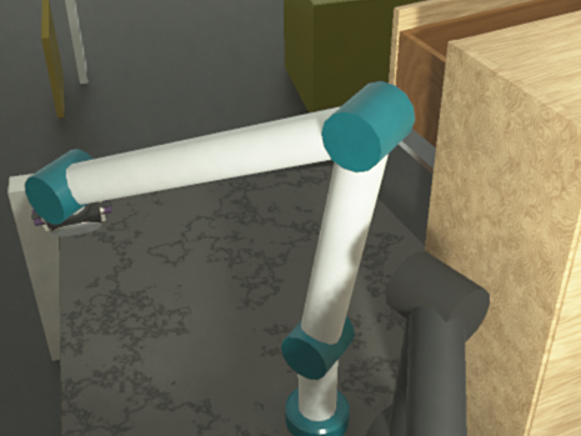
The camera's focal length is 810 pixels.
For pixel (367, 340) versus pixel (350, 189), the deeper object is pixel (367, 340).
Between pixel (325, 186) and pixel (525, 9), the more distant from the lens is pixel (325, 186).
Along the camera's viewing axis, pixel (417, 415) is thirty inches out.
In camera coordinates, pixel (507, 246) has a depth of thirty-five inches.
